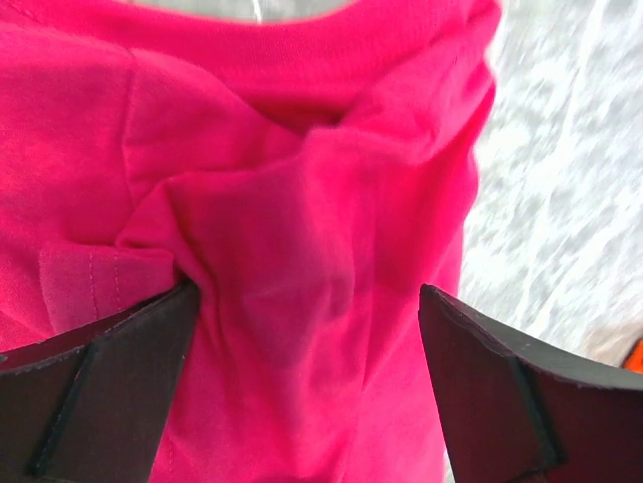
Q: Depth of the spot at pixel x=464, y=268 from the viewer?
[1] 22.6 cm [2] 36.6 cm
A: 1
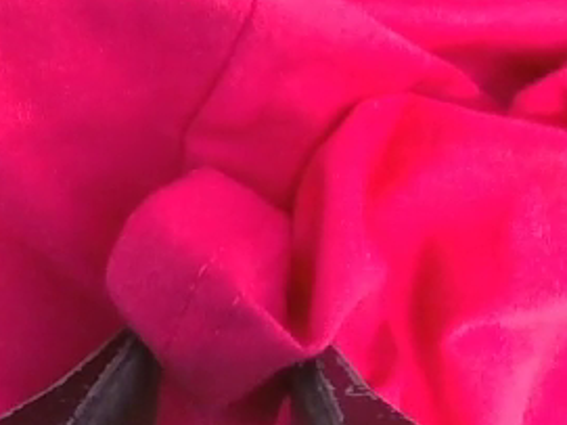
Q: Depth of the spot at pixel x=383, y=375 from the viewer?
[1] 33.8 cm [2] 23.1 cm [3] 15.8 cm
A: 3
